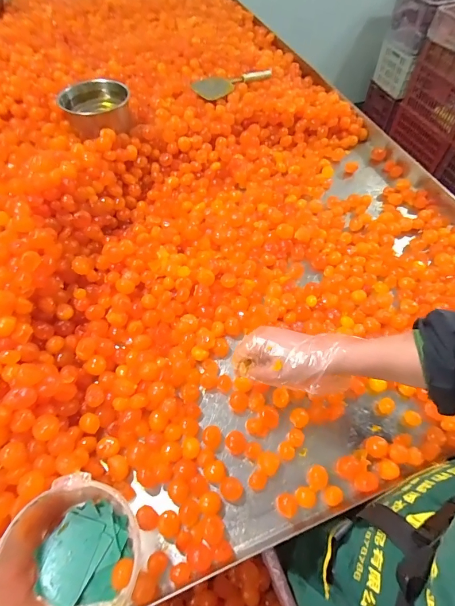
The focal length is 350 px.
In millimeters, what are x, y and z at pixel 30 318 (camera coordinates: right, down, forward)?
(-304, 23, 532)

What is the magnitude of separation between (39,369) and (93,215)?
332 millimetres

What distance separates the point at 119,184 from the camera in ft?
2.401

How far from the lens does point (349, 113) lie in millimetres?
894

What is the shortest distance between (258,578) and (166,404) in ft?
1.142

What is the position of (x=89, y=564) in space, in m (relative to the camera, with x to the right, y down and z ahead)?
(-0.171, 0.324, 0.428)

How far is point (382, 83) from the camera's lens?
7.195 feet

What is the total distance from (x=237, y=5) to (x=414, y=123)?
129.0 centimetres

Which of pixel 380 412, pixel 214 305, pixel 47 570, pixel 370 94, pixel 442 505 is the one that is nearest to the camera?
pixel 442 505

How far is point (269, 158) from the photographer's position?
84.4cm

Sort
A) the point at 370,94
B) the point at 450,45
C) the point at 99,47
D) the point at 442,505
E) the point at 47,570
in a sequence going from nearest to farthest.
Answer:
the point at 442,505 → the point at 47,570 → the point at 99,47 → the point at 450,45 → the point at 370,94

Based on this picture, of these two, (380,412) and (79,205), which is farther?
(79,205)

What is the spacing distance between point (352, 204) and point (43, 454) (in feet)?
2.465

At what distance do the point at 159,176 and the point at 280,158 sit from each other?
302 millimetres

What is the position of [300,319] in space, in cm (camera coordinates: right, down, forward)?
(13.1, 2.9, 62.3)

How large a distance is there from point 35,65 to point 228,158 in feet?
1.705

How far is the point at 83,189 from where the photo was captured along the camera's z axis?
0.652 metres

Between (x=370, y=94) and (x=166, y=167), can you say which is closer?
(x=166, y=167)

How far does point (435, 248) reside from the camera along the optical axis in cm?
71.7

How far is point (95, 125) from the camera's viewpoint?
0.740 meters

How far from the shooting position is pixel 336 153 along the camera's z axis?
0.883 m

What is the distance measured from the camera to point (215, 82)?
2.961ft

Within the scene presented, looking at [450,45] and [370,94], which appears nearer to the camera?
[450,45]
